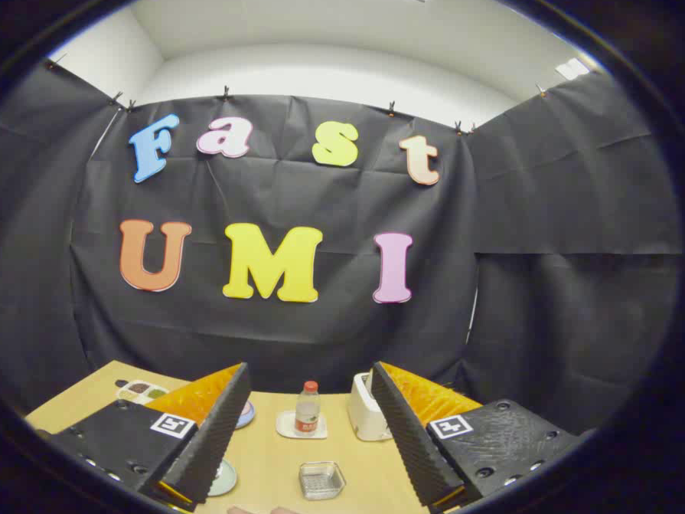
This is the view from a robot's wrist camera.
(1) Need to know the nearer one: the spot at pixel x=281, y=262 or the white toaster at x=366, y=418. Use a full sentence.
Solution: Of the white toaster at x=366, y=418 and the spot at pixel x=281, y=262, the one nearer the lens is the white toaster at x=366, y=418.
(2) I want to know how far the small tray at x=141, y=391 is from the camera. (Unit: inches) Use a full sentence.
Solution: The distance from the camera to the small tray at x=141, y=391 is 18.1 inches.
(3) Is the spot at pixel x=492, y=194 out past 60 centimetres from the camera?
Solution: Yes.
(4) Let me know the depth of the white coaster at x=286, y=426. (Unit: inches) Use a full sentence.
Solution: Seen from the camera, the white coaster at x=286, y=426 lies at a depth of 20.3 inches.
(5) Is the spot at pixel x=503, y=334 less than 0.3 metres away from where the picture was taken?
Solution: No.
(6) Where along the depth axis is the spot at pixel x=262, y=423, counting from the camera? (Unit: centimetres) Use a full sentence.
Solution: Measured from the camera, the spot at pixel x=262, y=423 is 52.0 centimetres away.
